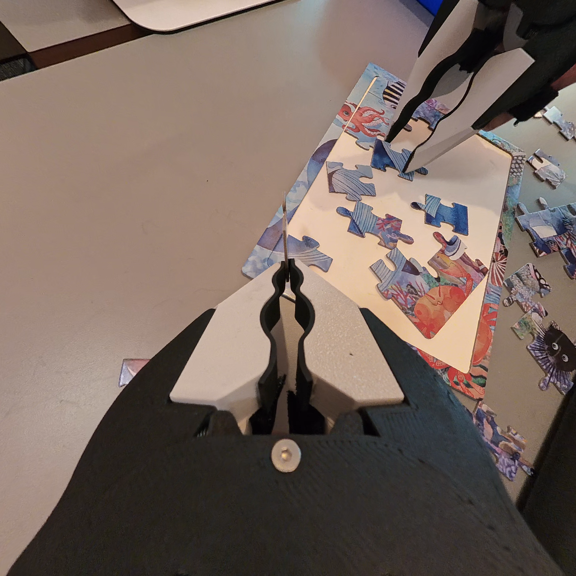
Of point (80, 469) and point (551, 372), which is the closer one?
point (80, 469)

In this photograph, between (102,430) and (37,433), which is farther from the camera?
(37,433)

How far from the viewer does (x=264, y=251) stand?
193 mm

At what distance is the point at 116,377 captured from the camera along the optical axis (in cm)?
15.1

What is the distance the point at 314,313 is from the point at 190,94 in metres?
0.249

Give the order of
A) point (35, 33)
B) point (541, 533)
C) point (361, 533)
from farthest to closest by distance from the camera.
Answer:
point (35, 33) → point (541, 533) → point (361, 533)

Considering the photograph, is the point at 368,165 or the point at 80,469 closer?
the point at 80,469

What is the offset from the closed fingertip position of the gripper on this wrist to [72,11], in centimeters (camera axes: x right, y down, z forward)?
(-19.9, -23.9, 7.1)

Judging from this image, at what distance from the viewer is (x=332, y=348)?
0.078 meters

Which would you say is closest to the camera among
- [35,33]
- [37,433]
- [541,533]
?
[37,433]

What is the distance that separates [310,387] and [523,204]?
0.338 m

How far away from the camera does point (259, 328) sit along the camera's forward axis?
86 millimetres

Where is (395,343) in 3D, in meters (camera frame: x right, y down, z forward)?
(0.036, 0.018, 0.080)

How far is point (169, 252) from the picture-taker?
17.9 centimetres

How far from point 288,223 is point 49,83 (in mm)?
225

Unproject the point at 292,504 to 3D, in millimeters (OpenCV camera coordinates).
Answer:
(1, 38, 43)

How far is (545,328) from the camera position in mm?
223

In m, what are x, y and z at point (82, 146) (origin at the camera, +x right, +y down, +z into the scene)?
(-0.161, -0.110, 0.188)

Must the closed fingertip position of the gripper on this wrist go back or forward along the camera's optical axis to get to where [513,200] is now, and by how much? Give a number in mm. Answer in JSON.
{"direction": "forward", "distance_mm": 112}

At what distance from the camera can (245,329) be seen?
0.280 feet

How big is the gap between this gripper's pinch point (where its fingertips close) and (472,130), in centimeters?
17.1

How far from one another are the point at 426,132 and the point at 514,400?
0.904 ft

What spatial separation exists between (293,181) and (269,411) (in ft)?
0.613

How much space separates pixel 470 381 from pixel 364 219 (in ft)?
0.524

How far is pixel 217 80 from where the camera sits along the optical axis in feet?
0.763

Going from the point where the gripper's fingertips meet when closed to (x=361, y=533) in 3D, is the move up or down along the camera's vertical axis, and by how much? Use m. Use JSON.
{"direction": "down", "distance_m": 0.056}

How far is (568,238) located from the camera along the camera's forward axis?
0.263 metres
